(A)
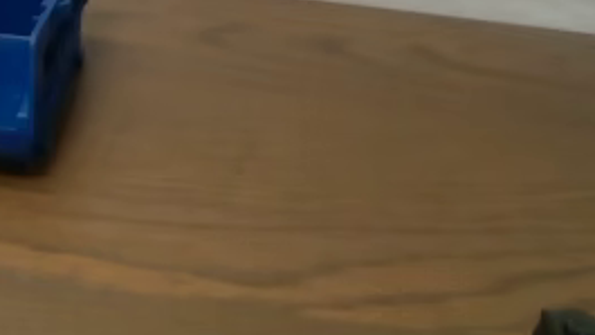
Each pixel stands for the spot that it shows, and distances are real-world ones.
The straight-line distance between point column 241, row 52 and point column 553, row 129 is 21.5 cm.
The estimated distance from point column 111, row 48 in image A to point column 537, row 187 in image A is 28.6 cm.
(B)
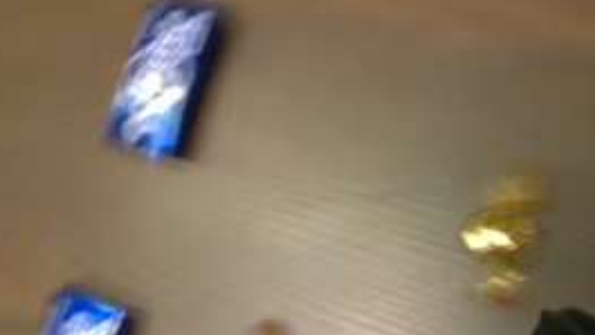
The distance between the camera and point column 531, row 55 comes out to 33.0 cm.
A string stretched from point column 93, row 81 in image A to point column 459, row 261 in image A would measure 24.3 cm.
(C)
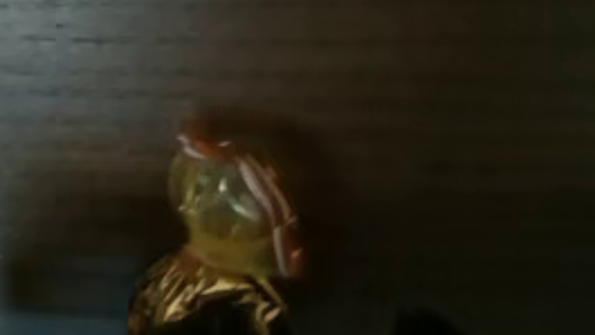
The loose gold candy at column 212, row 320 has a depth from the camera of 9.6 cm.
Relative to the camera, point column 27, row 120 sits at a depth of 9.8 cm.
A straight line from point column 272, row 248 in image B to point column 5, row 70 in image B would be 18.7 cm long.
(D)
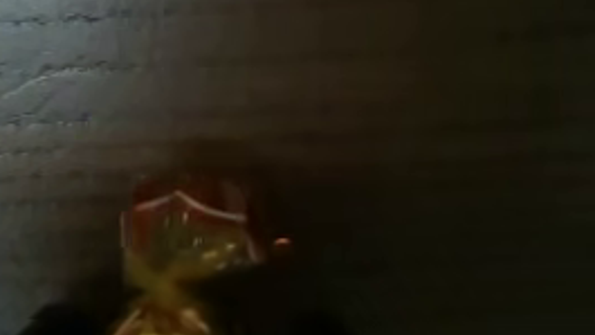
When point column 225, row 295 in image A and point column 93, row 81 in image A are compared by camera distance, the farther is point column 93, row 81 in image A.
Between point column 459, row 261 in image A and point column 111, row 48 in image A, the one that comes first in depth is point column 459, row 261 in image A.
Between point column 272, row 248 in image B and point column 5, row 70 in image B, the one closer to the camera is point column 272, row 248 in image B.
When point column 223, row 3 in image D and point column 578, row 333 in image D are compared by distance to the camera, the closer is point column 223, row 3 in image D.
